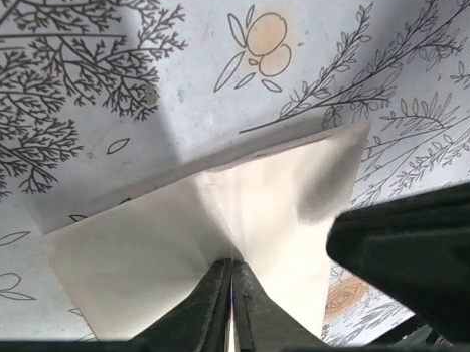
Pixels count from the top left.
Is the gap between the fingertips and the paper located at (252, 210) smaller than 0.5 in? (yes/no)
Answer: no
